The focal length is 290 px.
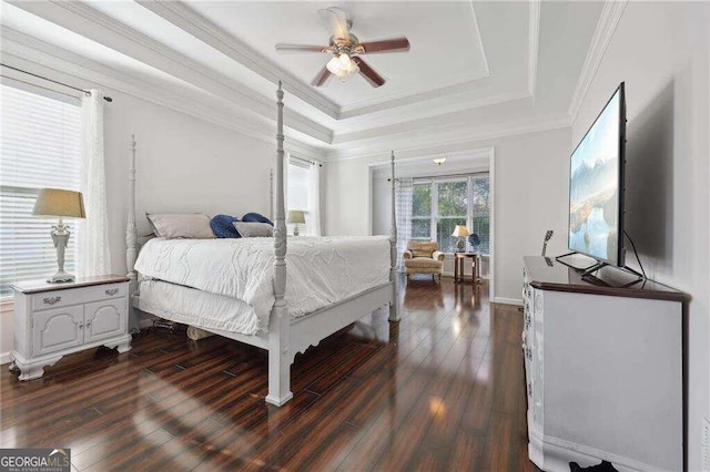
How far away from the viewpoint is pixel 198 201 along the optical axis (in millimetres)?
3670

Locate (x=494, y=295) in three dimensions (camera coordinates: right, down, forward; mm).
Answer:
(2047, 873, 4316)

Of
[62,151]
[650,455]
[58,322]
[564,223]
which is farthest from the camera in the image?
[564,223]

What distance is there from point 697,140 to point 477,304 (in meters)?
3.39

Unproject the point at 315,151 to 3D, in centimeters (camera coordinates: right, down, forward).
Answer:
(-76, -163, 564)

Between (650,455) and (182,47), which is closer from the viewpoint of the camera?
(650,455)

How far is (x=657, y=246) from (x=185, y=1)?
352 cm

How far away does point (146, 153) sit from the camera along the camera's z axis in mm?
3186

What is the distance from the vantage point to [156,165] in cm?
328

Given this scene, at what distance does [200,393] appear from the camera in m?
1.91

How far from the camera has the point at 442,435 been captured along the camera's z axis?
153 centimetres

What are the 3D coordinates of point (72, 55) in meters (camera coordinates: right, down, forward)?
(-2.50, -1.60, 2.60)

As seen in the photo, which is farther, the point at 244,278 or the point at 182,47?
the point at 182,47

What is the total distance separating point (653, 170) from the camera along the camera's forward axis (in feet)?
4.76

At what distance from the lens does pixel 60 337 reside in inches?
85.5

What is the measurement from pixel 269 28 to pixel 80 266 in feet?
9.09

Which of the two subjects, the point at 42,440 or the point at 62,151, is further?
the point at 62,151

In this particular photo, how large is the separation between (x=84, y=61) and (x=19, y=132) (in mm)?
851

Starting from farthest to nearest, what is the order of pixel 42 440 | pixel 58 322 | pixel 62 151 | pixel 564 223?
pixel 564 223
pixel 62 151
pixel 58 322
pixel 42 440

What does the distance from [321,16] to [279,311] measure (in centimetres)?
231

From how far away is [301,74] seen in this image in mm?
3504

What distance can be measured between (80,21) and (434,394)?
12.6 feet

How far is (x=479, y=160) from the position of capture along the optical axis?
6141 mm
